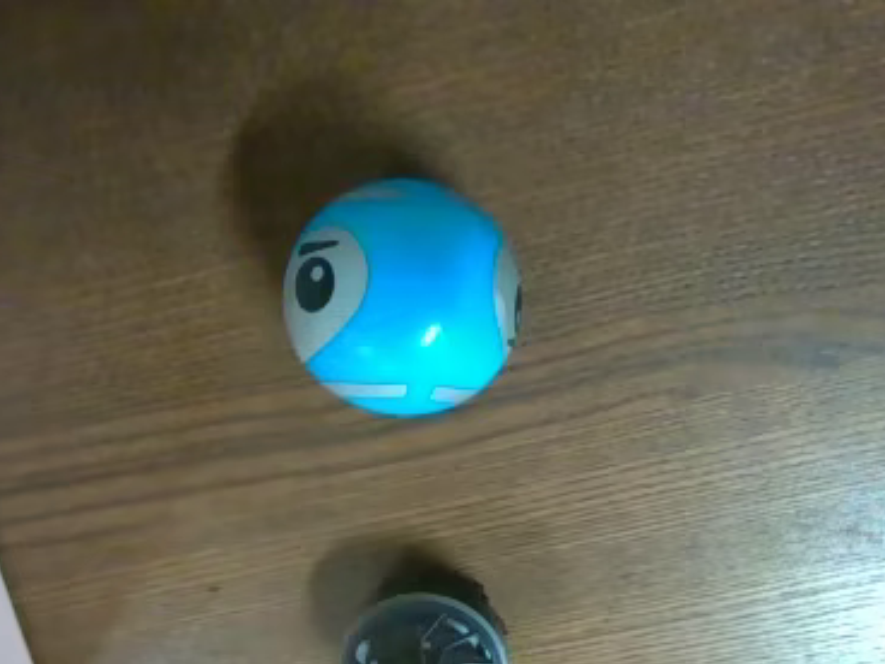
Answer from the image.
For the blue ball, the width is 0.057 meters.
